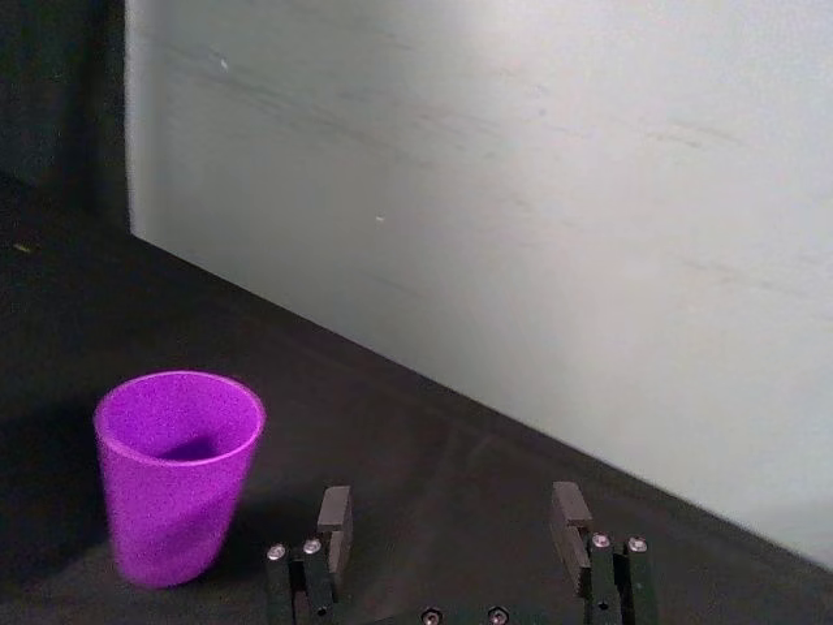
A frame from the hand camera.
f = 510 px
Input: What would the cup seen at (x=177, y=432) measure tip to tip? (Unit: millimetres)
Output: 100 millimetres
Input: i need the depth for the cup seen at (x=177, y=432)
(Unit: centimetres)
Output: 24.9 centimetres
